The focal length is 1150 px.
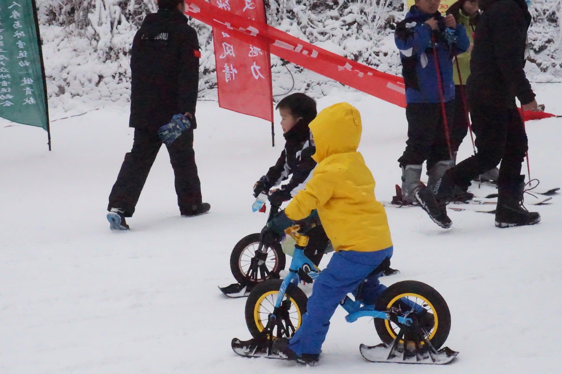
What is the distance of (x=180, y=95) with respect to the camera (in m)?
9.33

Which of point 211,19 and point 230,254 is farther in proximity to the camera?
point 211,19

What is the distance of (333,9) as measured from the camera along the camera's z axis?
22.9m

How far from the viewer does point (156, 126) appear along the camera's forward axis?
9328 millimetres

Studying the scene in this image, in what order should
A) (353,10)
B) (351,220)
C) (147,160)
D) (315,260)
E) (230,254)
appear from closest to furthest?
(351,220) < (315,260) < (230,254) < (147,160) < (353,10)

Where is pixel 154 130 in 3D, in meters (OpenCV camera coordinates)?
(-1.03, -0.46, 9.37)

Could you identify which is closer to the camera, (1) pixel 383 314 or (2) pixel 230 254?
(1) pixel 383 314

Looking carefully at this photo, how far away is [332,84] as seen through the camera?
19.6m

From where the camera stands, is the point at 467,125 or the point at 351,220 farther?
the point at 467,125

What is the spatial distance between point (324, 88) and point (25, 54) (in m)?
7.21

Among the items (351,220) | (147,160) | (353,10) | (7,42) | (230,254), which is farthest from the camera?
(353,10)

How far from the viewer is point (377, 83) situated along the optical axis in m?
14.5

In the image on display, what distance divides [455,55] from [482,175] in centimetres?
188

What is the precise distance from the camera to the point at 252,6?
13617mm

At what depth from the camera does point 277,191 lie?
16.6 feet

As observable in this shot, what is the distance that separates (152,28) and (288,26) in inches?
498

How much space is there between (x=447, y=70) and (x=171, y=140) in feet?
7.44

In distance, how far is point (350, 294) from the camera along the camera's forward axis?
5.76m

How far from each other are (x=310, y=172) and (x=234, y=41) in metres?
8.00

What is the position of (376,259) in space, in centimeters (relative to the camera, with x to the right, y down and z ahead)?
(36, 28, 436)

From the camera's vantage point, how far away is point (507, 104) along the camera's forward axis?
24.5 ft

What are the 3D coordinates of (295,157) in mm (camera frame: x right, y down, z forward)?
(85, -172, 6629)

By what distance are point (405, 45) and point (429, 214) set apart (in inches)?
55.9
